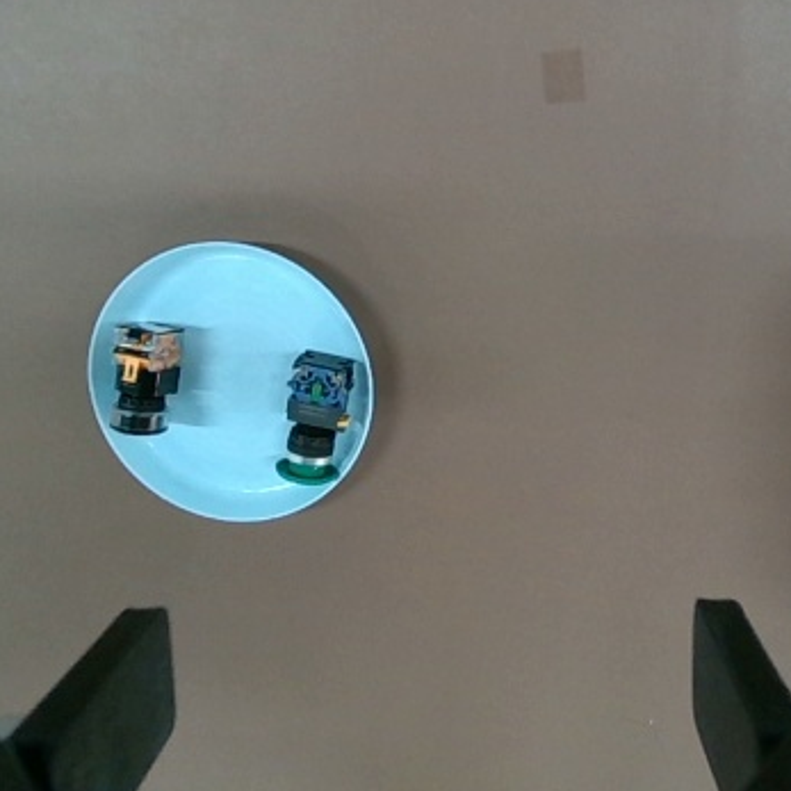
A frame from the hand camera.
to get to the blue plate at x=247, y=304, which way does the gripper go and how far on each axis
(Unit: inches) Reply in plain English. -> I'd say 5.7 inches to the left, 0.8 inches up and 15.4 inches forward.
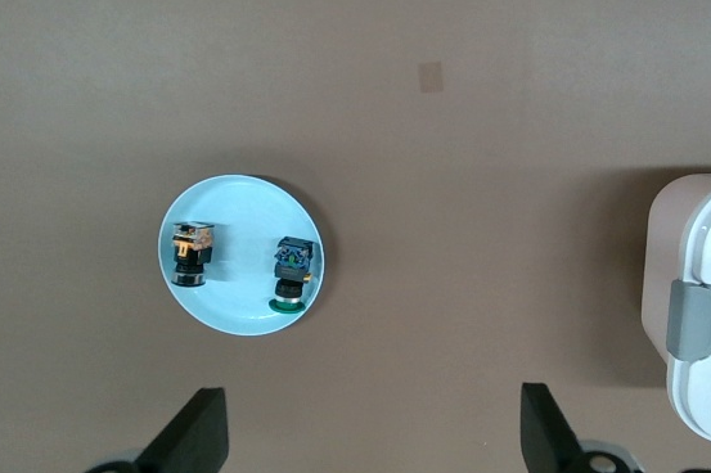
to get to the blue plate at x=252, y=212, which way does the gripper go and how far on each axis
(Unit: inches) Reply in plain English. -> I'd say 6.3 inches to the left, 1.0 inches up and 15.0 inches forward.
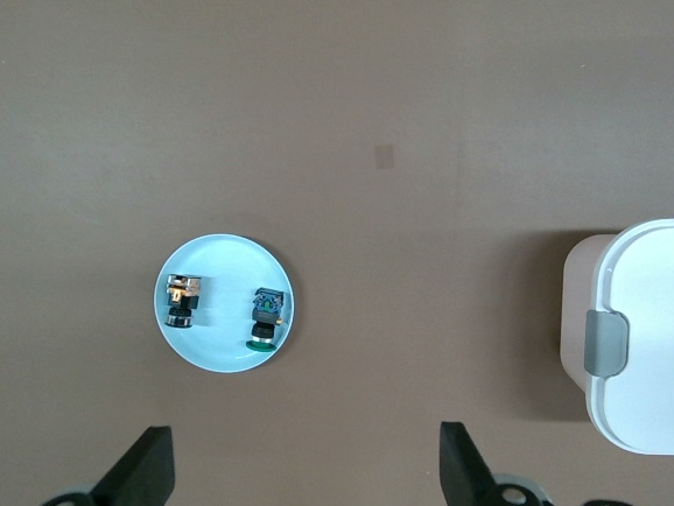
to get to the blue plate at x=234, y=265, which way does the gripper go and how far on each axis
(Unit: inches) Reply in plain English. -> I'd say 4.9 inches to the left, 0.9 inches up and 16.9 inches forward.
